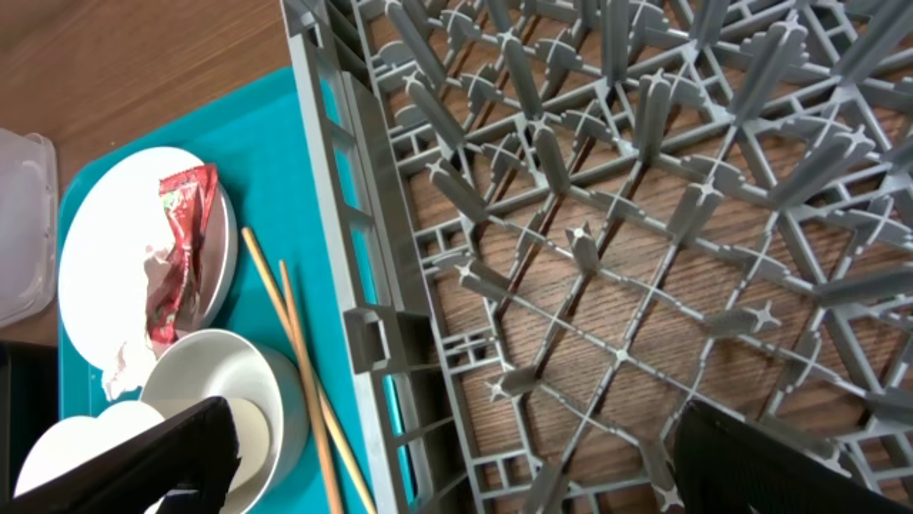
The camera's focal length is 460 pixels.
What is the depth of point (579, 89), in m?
0.280
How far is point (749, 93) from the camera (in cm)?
22.2
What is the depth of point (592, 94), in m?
0.281
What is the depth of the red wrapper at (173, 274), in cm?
34.2
